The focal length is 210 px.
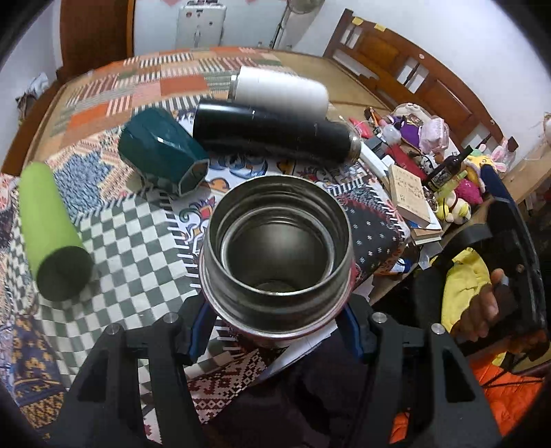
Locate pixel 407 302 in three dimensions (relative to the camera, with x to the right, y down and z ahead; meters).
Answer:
(0.310, 0.190, 0.404)

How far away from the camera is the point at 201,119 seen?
193mm

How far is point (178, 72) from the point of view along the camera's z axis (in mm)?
665

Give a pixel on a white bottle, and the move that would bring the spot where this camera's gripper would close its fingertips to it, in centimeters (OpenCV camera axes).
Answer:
(280, 92), offset (0.6, -19.9, 10.2)

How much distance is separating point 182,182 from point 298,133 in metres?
0.135

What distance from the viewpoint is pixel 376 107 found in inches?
39.57

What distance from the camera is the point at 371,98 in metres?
1.066

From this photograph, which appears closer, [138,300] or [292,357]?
[138,300]

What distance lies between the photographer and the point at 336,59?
1264 millimetres

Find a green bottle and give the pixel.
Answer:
(52, 227)

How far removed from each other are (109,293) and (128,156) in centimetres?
13.0

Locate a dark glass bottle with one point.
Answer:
(447,169)

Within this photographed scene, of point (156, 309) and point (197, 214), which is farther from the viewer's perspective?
point (197, 214)

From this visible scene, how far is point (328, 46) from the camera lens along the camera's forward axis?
1.238 m

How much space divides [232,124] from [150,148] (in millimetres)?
90

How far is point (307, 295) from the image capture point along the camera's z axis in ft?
0.236

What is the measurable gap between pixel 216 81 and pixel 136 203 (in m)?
0.724

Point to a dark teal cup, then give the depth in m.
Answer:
(165, 152), 0.159 m

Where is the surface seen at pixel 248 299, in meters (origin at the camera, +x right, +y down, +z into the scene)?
(-0.010, 0.029, 0.074)

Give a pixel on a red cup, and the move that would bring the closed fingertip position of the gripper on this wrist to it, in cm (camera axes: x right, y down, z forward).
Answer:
(277, 247), offset (0.1, -1.9, -0.5)

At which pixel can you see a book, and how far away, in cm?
(409,192), 45.4 cm

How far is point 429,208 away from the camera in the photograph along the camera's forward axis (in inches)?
18.95
